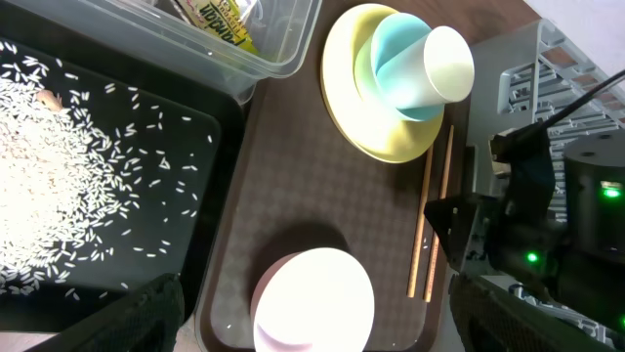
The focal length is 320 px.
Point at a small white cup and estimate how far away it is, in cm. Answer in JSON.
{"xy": [426, 76], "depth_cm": 29.7}
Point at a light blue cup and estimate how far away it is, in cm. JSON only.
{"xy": [402, 28], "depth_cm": 35.5}
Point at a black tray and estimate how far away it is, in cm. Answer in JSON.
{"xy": [44, 312], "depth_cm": 21.6}
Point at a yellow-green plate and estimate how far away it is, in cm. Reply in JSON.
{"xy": [394, 140], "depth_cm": 38.5}
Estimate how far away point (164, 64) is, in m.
0.227
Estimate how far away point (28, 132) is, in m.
0.221
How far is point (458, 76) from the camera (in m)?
0.320
